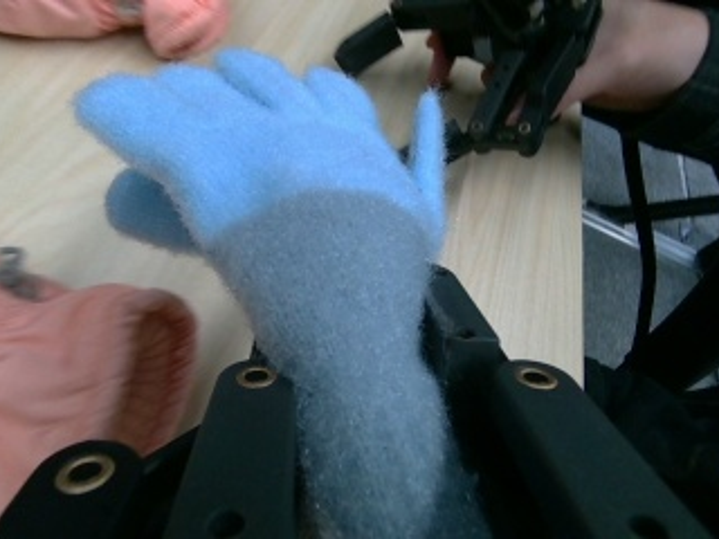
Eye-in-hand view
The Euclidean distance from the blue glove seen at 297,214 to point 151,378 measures nine centimetres.
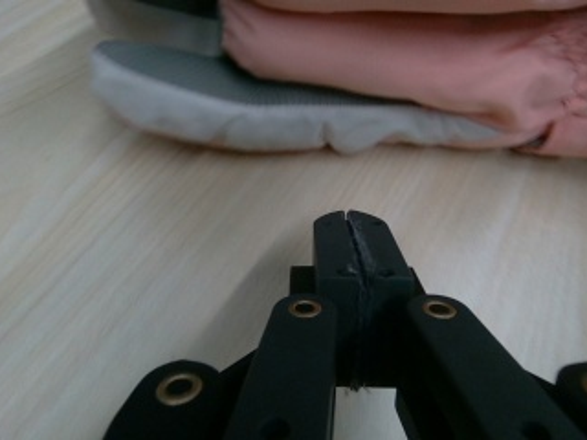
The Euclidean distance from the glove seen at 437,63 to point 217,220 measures eight centimetres.
